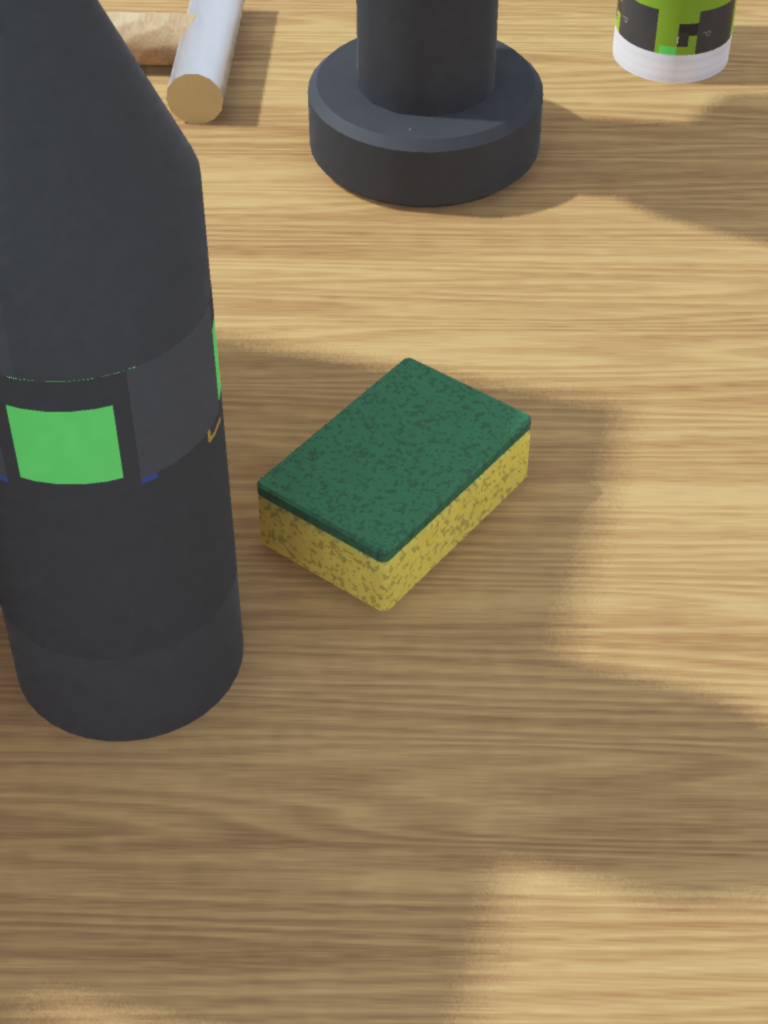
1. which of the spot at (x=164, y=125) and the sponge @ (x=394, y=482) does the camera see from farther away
the sponge @ (x=394, y=482)
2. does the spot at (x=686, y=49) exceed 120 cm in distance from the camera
no
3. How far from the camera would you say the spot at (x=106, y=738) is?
55.0 cm
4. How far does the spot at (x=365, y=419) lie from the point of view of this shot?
61.5 cm
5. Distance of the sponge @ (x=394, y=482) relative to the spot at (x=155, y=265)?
17.6 cm
